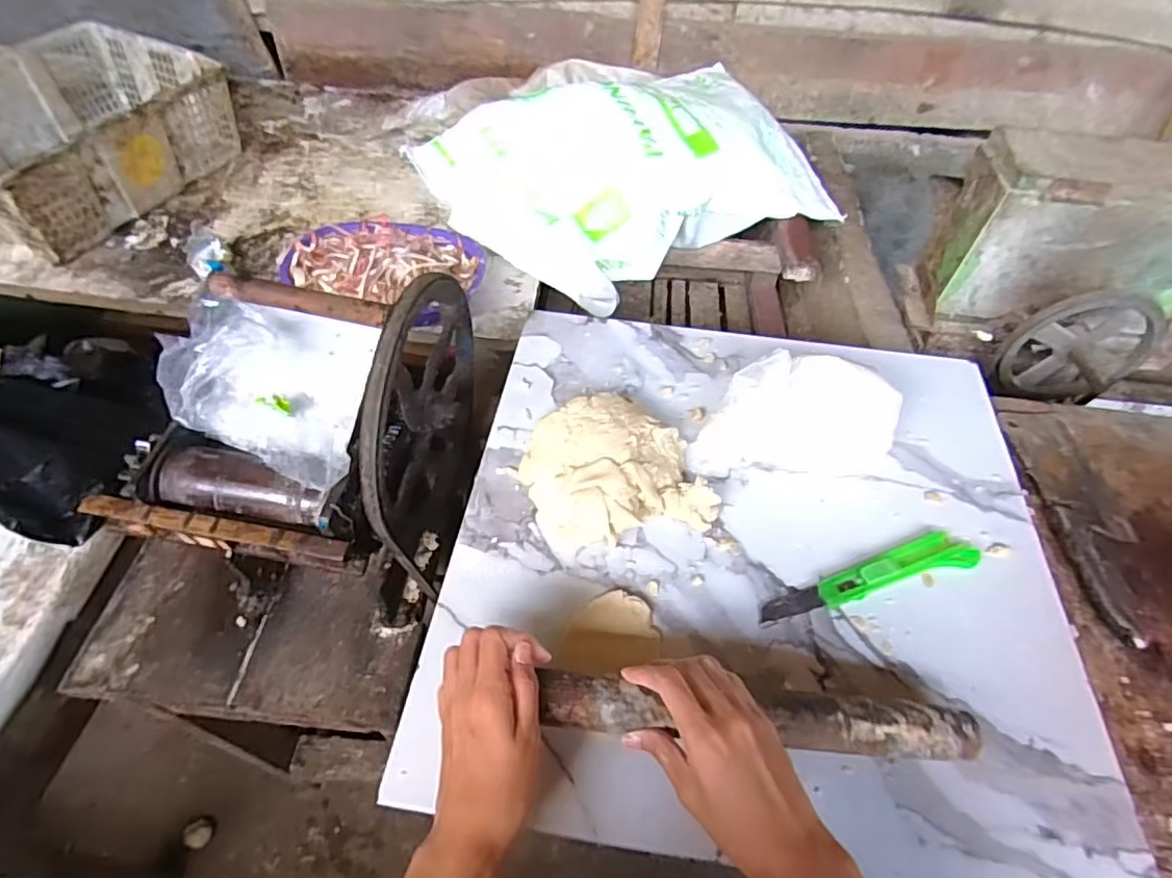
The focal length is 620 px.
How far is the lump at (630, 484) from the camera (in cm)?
53.8
